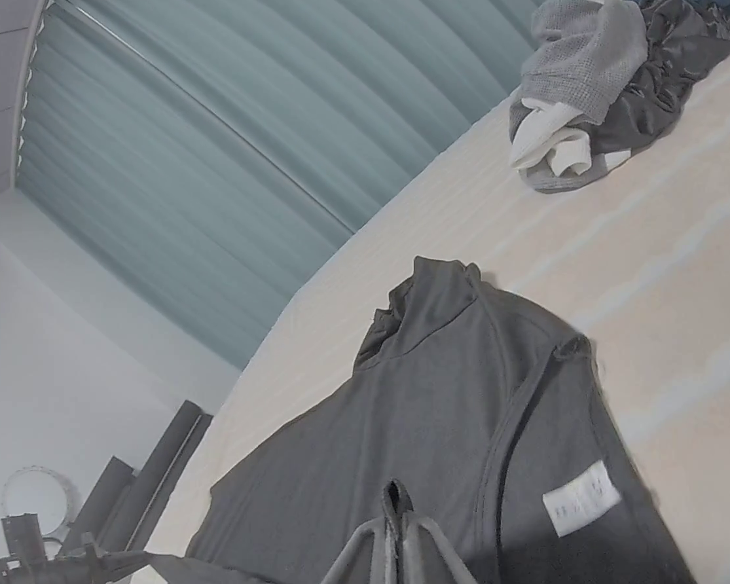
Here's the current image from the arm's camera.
Operator: Estimate how far from the lens pixel column 260, row 454 is. Measure in inches. Number only.
Robot: 17.8
Operator: how far pixel column 313, row 548 from pixel column 298, row 377
Measure in inches. Number only.
Robot: 15.2
Operator: which one closer to camera, pixel column 627, row 111 or pixel column 659, row 270?
Robot: pixel column 659, row 270
Operator: What depth does the camera see pixel column 240, row 469 at (inches)? Number only.
Robot: 18.7
Operator: Estimate the camera's range to pixel column 298, row 377. Measure in inches. Number only.
Robot: 23.1
Operator: Which one is less deep in the scene, pixel column 116, row 152 or pixel column 313, row 548?
Robot: pixel column 313, row 548
Operator: Estimate how far pixel column 240, row 469 lies from pixel column 260, row 454 in the physical scene. Measure in inches. Number only.
Robot: 2.6
